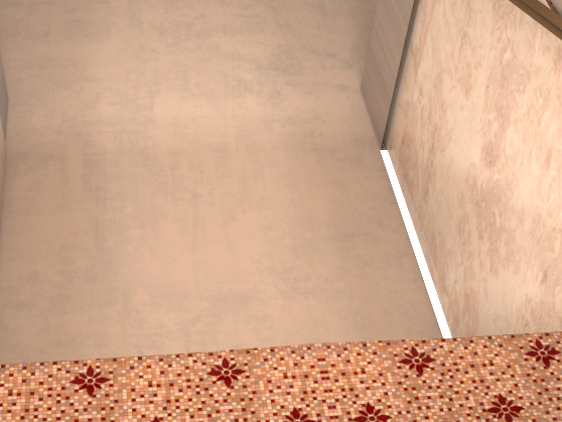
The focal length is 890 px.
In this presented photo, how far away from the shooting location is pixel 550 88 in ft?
19.8

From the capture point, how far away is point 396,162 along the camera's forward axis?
9.37m

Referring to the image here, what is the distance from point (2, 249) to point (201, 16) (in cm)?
444

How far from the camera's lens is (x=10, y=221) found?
840 centimetres

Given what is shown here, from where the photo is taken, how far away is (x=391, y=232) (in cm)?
875

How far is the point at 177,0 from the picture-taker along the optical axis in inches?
452

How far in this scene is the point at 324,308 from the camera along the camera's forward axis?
794 cm

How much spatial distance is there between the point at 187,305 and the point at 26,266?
60.6 inches

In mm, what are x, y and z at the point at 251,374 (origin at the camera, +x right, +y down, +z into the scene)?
(-123, 682, 3671)

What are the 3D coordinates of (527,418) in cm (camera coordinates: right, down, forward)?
(102, 85, 364)

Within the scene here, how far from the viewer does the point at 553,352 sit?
392 centimetres

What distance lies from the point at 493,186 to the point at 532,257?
0.84 m

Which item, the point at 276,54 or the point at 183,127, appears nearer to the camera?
the point at 183,127

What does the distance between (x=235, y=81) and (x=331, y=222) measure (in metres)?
2.44

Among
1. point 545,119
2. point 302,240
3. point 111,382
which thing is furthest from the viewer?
point 302,240

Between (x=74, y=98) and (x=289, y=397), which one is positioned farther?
(x=74, y=98)

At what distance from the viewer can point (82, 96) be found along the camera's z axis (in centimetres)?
990

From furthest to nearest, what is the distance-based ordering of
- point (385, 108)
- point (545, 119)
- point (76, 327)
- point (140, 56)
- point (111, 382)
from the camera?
point (140, 56) > point (385, 108) > point (76, 327) > point (545, 119) > point (111, 382)

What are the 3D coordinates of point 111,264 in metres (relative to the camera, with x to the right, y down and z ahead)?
(-1.56, 0.49, 8.10)

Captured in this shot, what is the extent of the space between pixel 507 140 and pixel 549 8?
3.78 feet

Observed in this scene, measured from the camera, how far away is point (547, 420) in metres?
3.64

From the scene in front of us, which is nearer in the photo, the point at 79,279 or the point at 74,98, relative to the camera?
the point at 79,279

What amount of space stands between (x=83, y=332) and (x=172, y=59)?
4.15 meters
